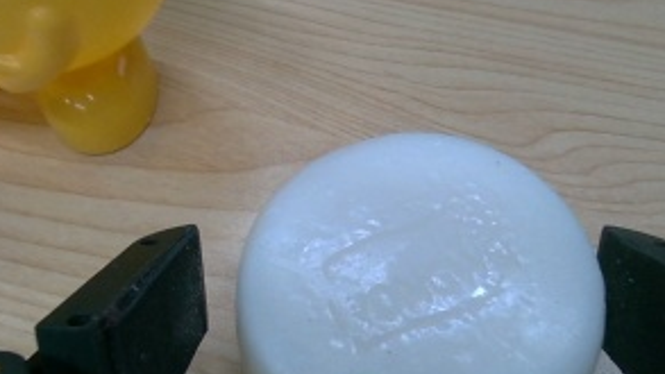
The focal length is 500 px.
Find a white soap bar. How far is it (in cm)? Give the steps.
Position in the image: (421, 298)
Edges: (239, 312), (602, 312)
Apparent size = 602 - 239 = 363 px
True size ≈ 6.1 cm
Distance = focal length × true size / apparent size = 500 × 6.1 / 363 = 8.4 cm
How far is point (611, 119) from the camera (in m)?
0.146
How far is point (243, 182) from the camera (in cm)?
13.6
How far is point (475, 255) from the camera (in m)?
0.084
